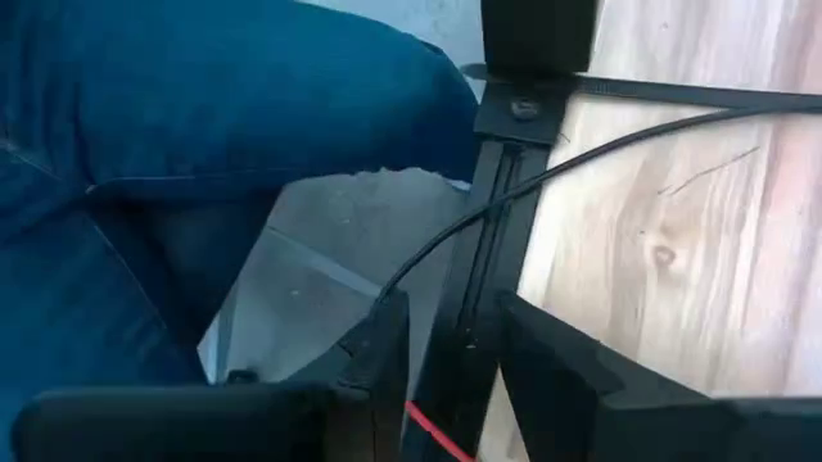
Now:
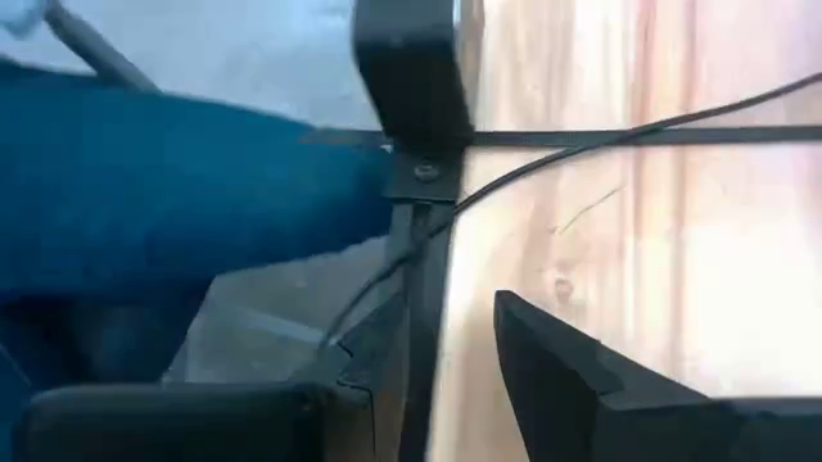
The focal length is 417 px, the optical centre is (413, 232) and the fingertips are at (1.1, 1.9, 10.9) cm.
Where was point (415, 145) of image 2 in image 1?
[516, 79]
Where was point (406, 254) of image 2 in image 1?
[484, 210]
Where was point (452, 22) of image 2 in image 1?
out of view
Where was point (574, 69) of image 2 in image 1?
[718, 9]
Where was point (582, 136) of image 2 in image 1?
[713, 95]
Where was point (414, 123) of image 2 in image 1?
[521, 54]
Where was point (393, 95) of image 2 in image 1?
[506, 18]
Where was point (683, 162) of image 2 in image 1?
out of view
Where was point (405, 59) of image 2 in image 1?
out of view
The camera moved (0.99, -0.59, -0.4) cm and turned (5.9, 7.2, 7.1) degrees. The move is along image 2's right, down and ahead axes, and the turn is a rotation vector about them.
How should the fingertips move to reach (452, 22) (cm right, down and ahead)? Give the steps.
Match in image 1: out of view, so can't triangulate
Depth by eye ≈ 9.0 cm
Right of the camera = (x - centre x) · depth / focal length = (452 - 413) · 9.0 / 417 = 0.8 cm
Down from the camera = (y - centre y) · depth / focal length = (22 - 232) · 9.0 / 417 = -4.5 cm
From the fingertips = (right, down, depth) - fingertips = (0.8, -4.5, 9.0) - (1.1, 1.9, 10.9) = (-0.3, -6.4, -1.9) cm
Between the fingers? no
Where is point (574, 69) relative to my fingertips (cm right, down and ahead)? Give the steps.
Match in image 1: (718, 9)
Lens distortion: small
Corrected for the turn = (718, 9) rotated by (-5.9, -7.2, -7.1) degrees = (609, 47)
Disparity in x = 609 - 574 = 35 px
Pixels from centre = 609 - 413 = 196 px
Depth = (focal length · move right - pixels from centre · move ahead) / disparity = (417 · 0.99 - 196 · (-0.4)) / 35 = (412.83 - (-78.4)) / 35 = 491.23 / 35 = 14.0 cm
Right of the camera = (x - centre x) · depth / focal length = (574 - 413) · 14.0 / 417 = 5.4 cm
Down from the camera = (y - centre y) · depth / focal length = (69 - 232) · 14.0 / 417 = -5.5 cm
From the fingertips = (right, down, depth) - fingertips = (5.4, -5.5, 14.0) - (1.1, 1.9, 10.9) = (4.3, -7.4, 3.1) cm
Between the fingers? no
